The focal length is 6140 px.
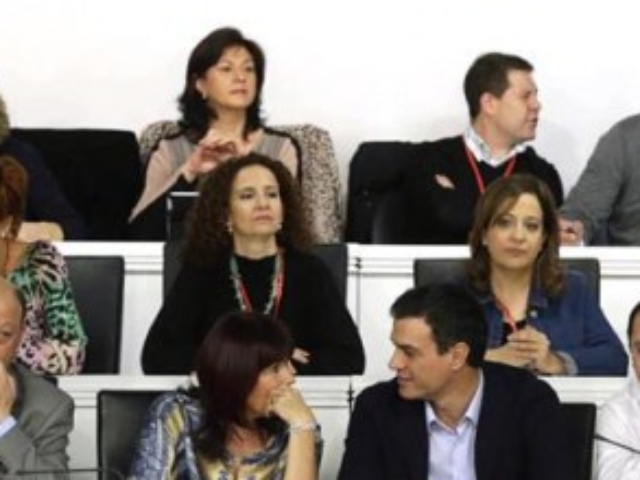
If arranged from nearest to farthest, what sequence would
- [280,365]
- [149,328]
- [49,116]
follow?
1. [280,365]
2. [149,328]
3. [49,116]

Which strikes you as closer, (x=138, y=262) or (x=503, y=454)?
(x=503, y=454)

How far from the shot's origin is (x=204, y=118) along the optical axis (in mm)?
18467

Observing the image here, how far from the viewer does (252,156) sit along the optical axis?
53.5 ft

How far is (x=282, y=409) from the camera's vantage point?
13.9 m

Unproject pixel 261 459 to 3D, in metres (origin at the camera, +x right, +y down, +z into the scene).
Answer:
(-0.13, 0.50, 14.03)

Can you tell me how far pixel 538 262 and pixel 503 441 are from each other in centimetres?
201

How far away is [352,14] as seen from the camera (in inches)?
837

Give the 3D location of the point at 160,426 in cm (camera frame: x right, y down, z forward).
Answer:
(-36, 42, 1395)

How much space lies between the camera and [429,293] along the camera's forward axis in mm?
14334

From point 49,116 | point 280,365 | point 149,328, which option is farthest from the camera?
point 49,116

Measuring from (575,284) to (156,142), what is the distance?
2.79 m

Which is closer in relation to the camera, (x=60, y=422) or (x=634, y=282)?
(x=60, y=422)

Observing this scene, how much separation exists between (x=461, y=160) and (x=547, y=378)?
332 centimetres

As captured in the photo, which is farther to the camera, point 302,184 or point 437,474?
point 302,184

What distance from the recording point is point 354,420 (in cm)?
1419

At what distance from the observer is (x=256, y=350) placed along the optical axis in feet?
45.4

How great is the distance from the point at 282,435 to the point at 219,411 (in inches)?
7.7

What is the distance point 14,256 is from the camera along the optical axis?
16.0 metres

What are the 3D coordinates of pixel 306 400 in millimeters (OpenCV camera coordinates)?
(-32, 397, 15176)

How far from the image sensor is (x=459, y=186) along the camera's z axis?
18.6 metres

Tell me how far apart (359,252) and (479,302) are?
1893 mm

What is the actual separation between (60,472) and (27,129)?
6618 millimetres
